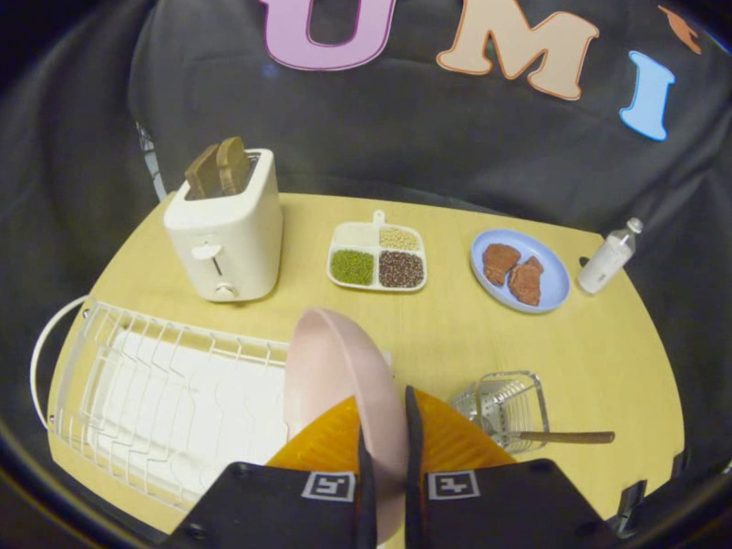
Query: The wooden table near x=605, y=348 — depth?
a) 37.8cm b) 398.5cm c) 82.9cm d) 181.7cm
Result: a) 37.8cm
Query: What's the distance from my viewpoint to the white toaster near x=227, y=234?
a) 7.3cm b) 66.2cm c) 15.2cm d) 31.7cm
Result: d) 31.7cm
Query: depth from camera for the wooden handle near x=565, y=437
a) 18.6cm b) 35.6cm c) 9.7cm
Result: a) 18.6cm
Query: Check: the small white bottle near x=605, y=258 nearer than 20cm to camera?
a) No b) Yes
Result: a) No
